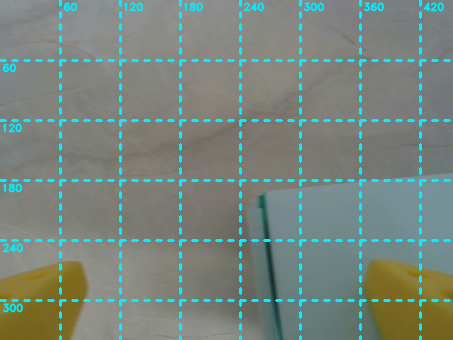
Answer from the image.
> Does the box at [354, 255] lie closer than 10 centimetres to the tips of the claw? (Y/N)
Y
